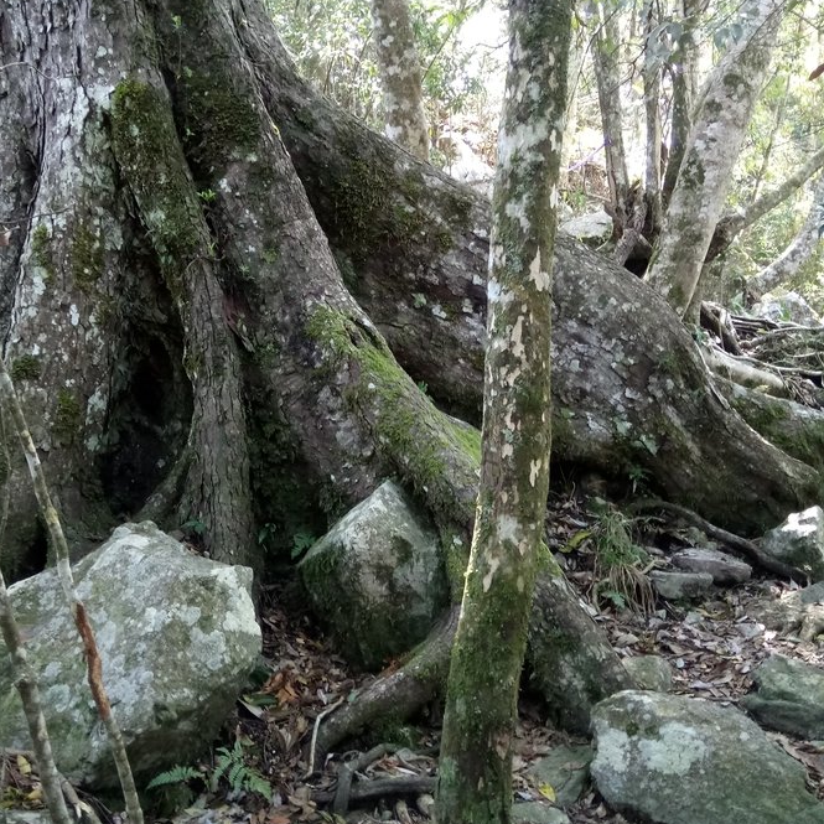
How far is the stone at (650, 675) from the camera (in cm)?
447.3
